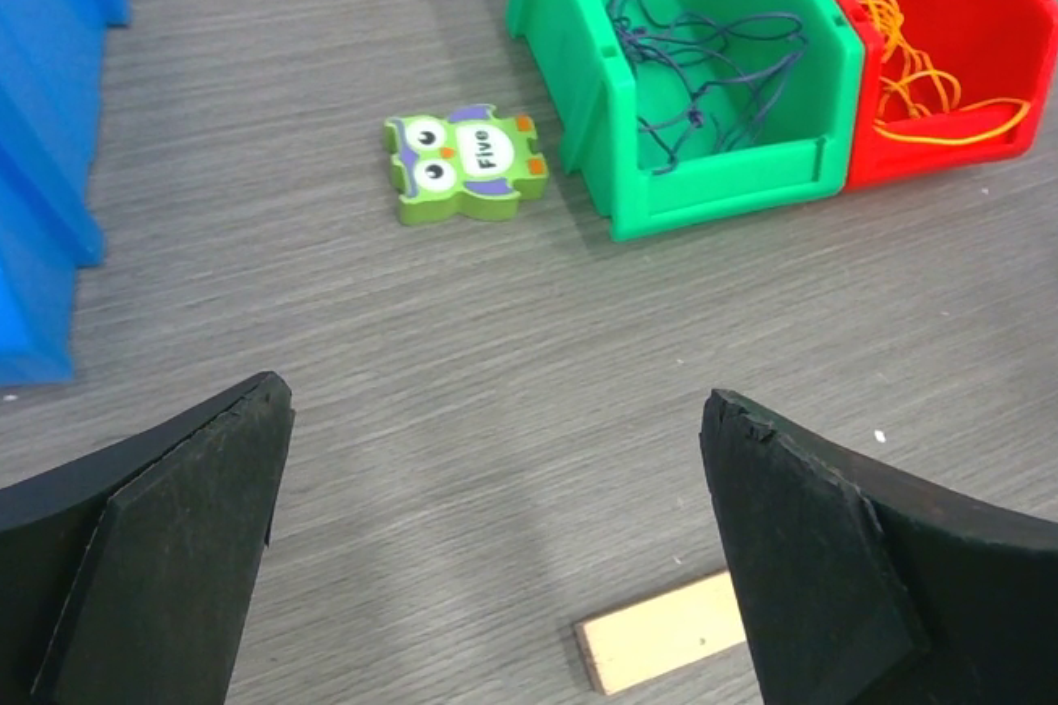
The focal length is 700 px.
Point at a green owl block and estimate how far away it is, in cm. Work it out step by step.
Position in the image: (467, 166)
Opposite edges: (390, 176), (540, 155)
Size in pixels = sqrt((540 - 390)**2 + (176 - 155)**2) = 151 px
Physical size ~ 6.9 cm
Depth = focal length * physical size / size in pixels = 700 * 6.9 / 151 = 32.0 cm
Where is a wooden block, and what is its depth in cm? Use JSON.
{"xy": [639, 640], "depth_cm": 24.8}
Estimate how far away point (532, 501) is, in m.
0.277
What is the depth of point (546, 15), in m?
0.339
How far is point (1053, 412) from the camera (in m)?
0.331
